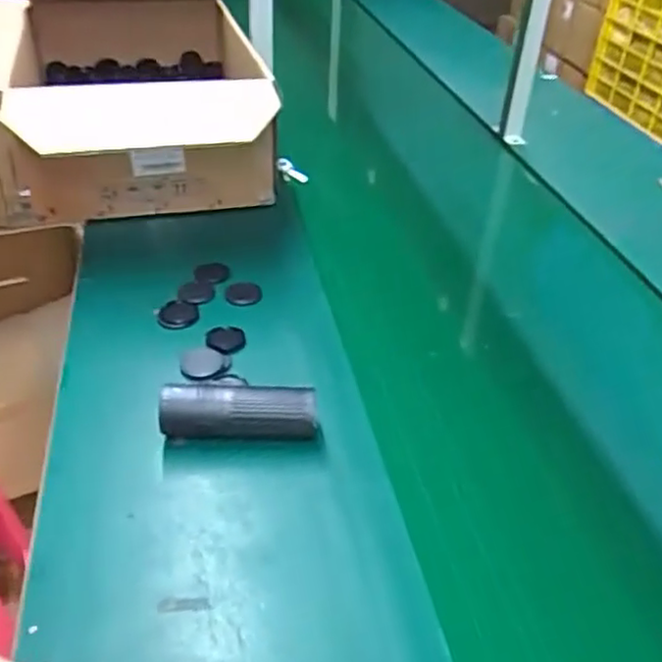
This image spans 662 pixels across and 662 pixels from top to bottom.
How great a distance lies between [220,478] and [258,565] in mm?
117

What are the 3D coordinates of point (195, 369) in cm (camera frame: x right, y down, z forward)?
(-17.0, 4.8, 83.3)

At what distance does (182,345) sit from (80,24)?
901 millimetres

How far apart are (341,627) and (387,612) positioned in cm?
4.4

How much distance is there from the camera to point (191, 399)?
702 mm

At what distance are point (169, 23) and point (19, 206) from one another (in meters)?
1.38

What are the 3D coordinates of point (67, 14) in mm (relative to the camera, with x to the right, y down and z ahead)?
(-537, -645, 1350)

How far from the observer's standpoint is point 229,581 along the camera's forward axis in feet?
1.93

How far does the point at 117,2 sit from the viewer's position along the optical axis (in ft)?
4.51

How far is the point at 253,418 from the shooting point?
70.5cm

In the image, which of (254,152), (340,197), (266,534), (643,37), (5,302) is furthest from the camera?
(643,37)

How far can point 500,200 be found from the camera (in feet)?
4.85

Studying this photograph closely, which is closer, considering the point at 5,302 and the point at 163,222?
the point at 163,222

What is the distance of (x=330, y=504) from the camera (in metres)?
0.65

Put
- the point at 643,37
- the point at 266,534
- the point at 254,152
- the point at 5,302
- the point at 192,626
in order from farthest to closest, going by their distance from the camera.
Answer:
the point at 643,37, the point at 5,302, the point at 254,152, the point at 266,534, the point at 192,626

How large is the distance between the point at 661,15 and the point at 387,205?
1.54m

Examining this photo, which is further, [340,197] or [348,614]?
[340,197]

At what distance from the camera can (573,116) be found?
1.73 metres

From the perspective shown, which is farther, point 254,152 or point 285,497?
point 254,152

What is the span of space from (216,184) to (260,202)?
8.7cm

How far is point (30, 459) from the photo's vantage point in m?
1.30

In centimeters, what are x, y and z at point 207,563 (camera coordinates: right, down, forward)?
(-11.3, 21.2, 60.6)

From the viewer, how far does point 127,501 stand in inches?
26.32
